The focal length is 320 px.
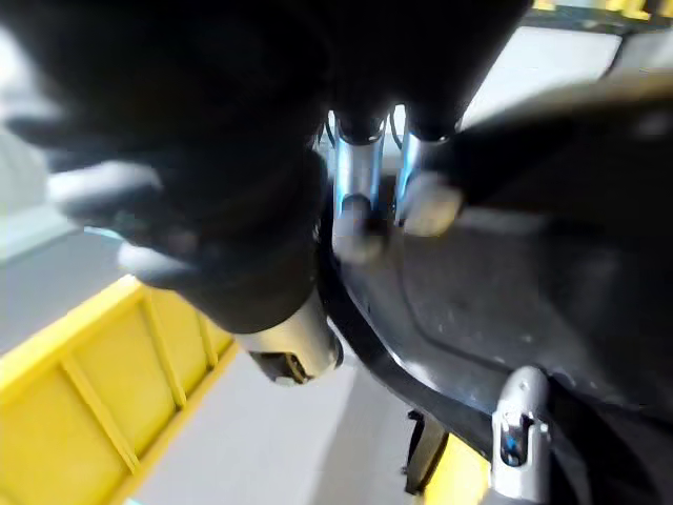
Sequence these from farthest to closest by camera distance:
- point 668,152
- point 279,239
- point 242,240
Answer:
point 668,152 → point 279,239 → point 242,240

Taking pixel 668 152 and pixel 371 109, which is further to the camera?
pixel 668 152

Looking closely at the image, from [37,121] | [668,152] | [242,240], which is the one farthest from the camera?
[668,152]

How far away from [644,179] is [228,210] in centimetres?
21.1

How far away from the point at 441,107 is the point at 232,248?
0.062m

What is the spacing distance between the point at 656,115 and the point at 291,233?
0.188 meters

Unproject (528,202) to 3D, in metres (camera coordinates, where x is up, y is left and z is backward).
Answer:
(0.038, -0.121, -0.193)

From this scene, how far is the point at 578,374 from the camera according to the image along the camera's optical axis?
20.4 cm

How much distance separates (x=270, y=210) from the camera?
0.070 metres

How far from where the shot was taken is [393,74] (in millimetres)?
72

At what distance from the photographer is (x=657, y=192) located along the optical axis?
0.161 meters

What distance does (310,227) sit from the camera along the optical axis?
0.098 m

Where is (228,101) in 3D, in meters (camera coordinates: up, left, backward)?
(0.026, 0.016, -0.052)

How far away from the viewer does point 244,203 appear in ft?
0.208

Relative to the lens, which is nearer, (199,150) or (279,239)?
(199,150)

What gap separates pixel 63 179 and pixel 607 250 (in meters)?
0.243

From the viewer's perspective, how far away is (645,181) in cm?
16.3

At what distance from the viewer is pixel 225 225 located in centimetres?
6.6

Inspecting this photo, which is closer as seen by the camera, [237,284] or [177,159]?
[177,159]

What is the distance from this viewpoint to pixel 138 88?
4.6 cm

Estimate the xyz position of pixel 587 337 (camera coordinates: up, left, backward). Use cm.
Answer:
(-4.5, -16.2, -19.8)

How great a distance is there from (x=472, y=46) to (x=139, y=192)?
2.88 inches

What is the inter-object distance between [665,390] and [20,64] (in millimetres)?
289
